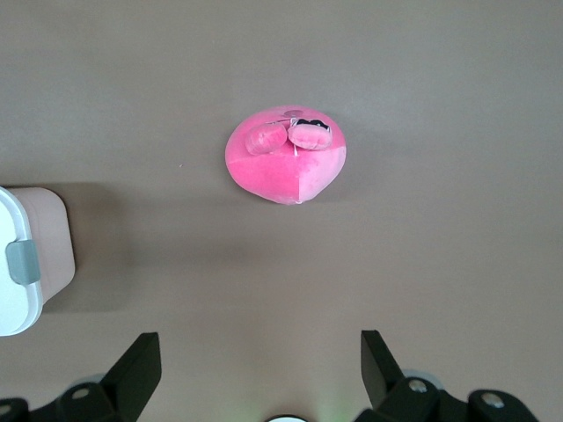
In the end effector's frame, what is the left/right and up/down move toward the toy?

1.7 cm to the right, 9.2 cm up

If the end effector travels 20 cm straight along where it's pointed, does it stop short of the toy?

Yes

